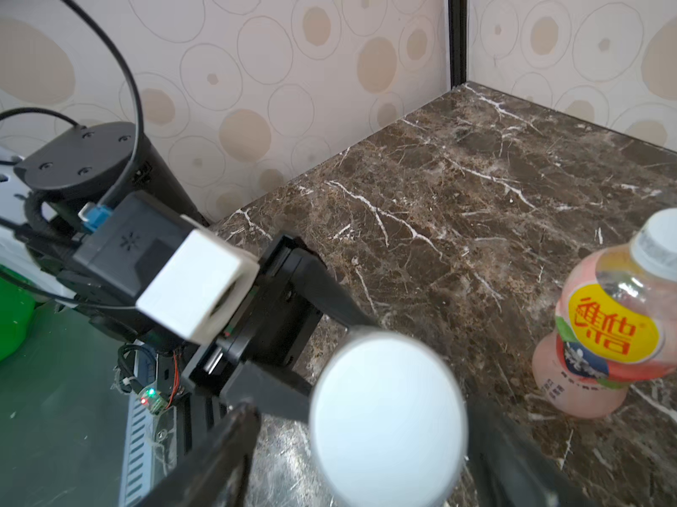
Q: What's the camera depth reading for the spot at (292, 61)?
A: about 58.7 cm
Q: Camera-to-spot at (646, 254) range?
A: about 12.5 cm
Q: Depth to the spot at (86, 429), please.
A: about 42.7 cm
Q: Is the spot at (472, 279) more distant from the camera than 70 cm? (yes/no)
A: no
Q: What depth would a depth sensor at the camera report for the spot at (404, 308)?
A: about 37.1 cm
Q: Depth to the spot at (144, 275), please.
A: about 9.9 cm
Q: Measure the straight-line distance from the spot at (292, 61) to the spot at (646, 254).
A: about 63.6 cm
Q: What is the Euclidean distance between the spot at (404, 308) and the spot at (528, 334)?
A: about 14.4 cm
